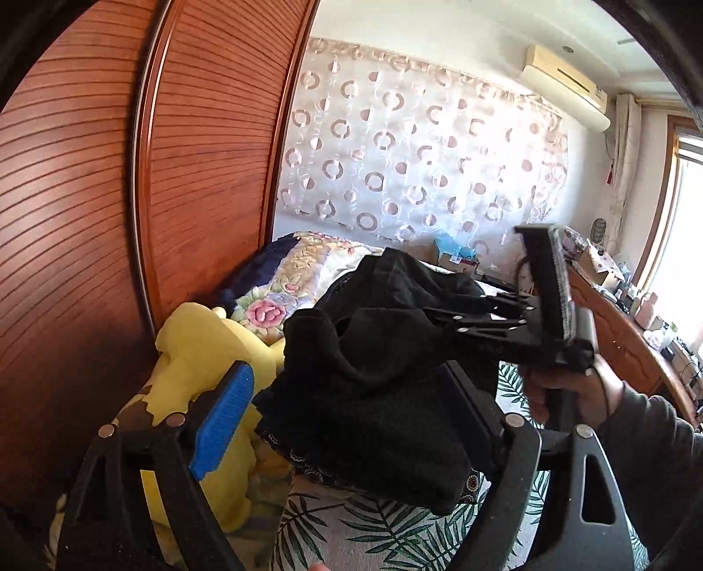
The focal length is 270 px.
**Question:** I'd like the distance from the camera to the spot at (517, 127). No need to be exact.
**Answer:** The spot at (517, 127) sits about 54 inches away.

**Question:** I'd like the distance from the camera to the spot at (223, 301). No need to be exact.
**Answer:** The spot at (223, 301) sits about 26 inches away.

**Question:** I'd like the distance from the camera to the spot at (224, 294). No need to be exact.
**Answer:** The spot at (224, 294) sits about 28 inches away.

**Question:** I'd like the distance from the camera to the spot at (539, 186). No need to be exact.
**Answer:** The spot at (539, 186) sits about 60 inches away.

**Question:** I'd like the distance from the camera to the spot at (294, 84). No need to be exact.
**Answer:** The spot at (294, 84) sits about 33 inches away.

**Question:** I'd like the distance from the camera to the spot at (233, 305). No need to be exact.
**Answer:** The spot at (233, 305) sits about 26 inches away.

